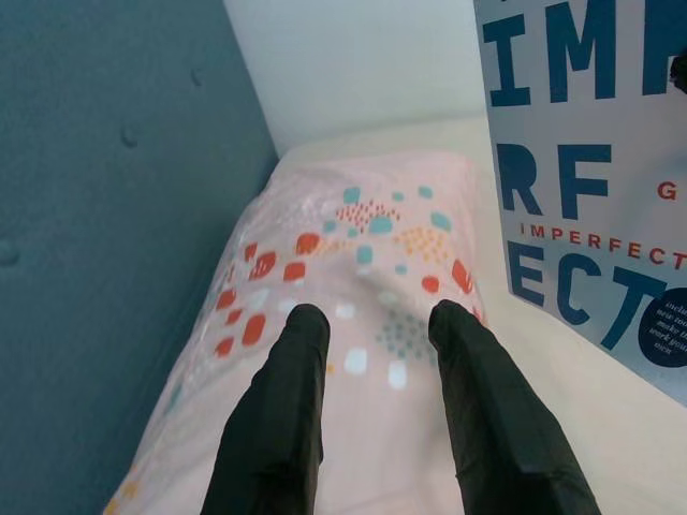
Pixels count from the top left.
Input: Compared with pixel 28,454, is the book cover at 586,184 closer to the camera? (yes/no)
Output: Yes.
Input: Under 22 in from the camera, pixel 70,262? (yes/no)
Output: Yes.
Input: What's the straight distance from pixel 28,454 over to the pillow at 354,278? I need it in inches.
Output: 12.0
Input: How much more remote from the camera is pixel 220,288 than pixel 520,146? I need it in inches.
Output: 10.2
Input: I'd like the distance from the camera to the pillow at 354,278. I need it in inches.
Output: 16.6
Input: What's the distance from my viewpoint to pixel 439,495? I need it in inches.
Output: 11.3
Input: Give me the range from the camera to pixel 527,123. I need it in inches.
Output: 8.8
